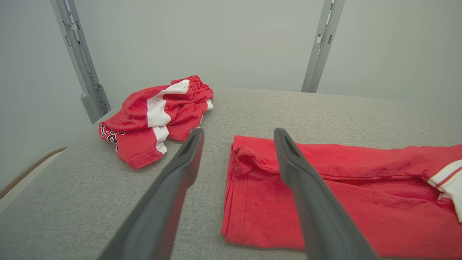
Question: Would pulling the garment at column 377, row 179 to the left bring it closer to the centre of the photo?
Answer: Yes

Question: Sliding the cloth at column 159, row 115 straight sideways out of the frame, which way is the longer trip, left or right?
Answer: Right

